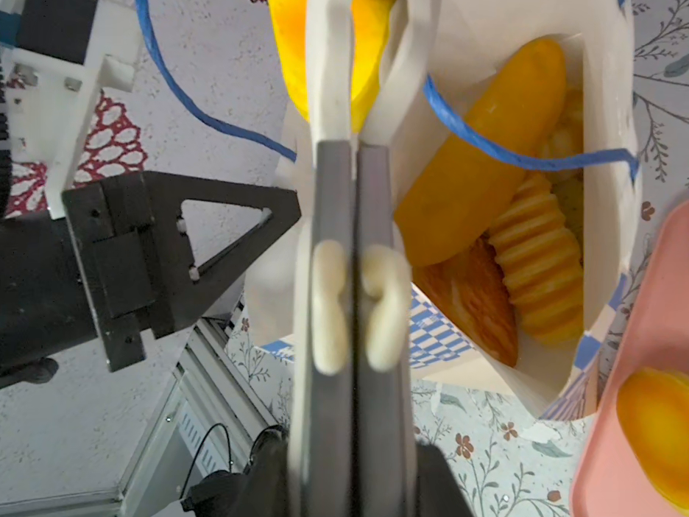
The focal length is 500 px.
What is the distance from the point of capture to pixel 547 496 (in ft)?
1.389

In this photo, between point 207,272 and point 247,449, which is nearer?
point 207,272

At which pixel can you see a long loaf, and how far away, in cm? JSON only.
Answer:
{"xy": [514, 91], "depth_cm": 36.6}

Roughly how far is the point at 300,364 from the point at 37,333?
0.530 feet

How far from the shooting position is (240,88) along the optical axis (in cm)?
63.8

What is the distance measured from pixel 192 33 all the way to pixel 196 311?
1.503 ft

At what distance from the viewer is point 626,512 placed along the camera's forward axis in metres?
0.384

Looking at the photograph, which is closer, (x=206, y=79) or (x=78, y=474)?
(x=206, y=79)

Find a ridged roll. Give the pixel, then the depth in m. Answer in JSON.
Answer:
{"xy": [540, 261], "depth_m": 0.386}

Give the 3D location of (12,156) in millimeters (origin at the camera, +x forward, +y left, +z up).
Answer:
(196, 132, 39)

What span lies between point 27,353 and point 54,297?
0.93 inches

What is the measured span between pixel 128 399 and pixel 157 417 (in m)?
0.053

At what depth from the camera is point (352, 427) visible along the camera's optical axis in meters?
0.078

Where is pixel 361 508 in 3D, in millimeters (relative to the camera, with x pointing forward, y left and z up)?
(72, -3, -32)

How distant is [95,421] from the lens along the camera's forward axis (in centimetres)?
73.4

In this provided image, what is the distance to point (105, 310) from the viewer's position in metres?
0.193

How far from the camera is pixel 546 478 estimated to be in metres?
0.425

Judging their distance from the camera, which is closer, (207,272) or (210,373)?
(207,272)

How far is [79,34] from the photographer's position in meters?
0.192
